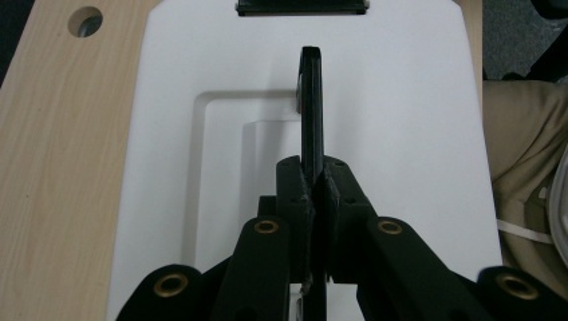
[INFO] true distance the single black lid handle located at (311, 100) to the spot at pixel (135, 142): 5.4 inches
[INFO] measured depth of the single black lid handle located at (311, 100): 4.5 inches
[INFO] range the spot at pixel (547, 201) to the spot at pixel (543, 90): 6.7 inches
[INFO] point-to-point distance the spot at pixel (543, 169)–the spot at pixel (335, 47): 14.6 inches
